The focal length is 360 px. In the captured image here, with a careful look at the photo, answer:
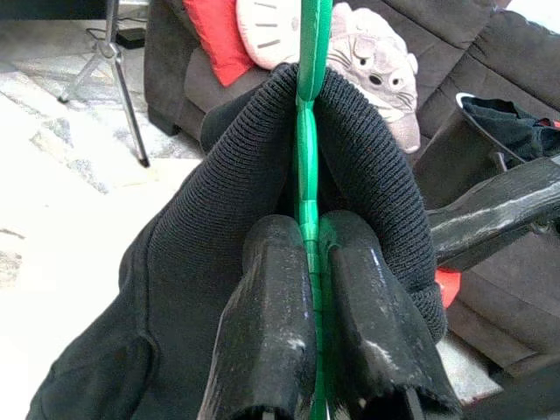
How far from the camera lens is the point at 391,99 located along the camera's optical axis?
3.497ft

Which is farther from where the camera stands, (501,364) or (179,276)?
(501,364)

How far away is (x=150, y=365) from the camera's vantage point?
0.520ft

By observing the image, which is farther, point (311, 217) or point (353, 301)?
point (311, 217)

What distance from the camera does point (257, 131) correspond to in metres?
0.101

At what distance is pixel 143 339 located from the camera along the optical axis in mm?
153

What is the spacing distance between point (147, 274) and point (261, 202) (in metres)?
0.058

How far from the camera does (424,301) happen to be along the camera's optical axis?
10.6 cm

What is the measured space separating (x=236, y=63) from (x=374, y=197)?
1066mm

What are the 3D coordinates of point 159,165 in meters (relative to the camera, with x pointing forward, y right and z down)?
(1.210, -0.428, -0.145)

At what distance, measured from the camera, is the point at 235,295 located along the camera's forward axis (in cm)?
6.8

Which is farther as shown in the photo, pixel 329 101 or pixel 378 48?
pixel 378 48

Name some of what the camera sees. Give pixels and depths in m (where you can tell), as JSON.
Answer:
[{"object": "knit garment", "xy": [219, 219], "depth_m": 0.112}, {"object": "green hanger", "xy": [311, 88]}]

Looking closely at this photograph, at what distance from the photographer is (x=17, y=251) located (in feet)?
2.762

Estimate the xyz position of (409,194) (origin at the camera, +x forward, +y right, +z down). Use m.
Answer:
(0.096, 0.034, -0.004)

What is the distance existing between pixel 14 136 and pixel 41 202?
0.273m

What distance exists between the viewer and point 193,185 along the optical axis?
0.109 metres

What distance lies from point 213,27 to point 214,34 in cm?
1.8
